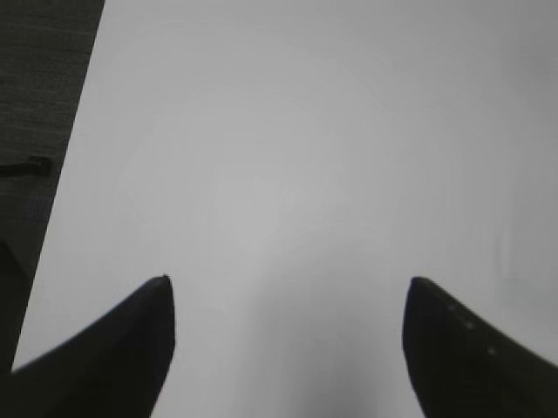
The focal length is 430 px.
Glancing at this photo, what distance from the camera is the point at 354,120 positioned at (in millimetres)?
460

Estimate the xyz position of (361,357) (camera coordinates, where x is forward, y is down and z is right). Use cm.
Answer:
(39.5, 14.7, 7.3)

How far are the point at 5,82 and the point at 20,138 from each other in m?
0.197

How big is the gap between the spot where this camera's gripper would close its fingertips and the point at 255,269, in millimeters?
302

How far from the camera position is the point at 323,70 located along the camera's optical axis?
0.476 m

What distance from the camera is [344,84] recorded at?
0.472 meters

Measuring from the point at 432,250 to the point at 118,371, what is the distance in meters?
0.380

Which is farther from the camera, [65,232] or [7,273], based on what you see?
[7,273]

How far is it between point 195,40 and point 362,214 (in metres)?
0.270

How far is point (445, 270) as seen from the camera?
41.5 centimetres

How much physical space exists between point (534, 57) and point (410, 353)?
18.97 inches

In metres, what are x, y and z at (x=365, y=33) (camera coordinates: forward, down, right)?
(0.488, -0.186, 0.095)

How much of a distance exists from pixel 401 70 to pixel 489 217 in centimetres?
18.3

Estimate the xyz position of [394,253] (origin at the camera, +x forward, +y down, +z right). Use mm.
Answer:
(418, 56, 110)

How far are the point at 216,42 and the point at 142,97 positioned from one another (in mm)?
105

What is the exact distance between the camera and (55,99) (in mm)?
1309

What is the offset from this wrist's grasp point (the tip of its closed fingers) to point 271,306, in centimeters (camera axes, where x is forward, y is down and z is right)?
(28.9, 7.3, -1.2)

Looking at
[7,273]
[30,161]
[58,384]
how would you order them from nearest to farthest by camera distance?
1. [58,384]
2. [7,273]
3. [30,161]

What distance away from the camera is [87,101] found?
466 mm

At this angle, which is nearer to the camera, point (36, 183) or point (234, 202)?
point (234, 202)

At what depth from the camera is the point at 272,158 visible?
450 millimetres

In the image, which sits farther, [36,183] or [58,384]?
[36,183]

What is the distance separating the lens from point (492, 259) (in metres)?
0.419

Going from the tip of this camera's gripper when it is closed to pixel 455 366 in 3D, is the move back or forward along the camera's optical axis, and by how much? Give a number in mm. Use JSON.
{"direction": "back", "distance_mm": 31}

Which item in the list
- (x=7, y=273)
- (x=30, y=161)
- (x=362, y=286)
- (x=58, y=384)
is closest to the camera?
(x=58, y=384)

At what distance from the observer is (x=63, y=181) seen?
1.463ft

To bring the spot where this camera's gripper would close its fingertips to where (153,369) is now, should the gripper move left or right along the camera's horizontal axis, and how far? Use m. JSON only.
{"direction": "left", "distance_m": 0.033}
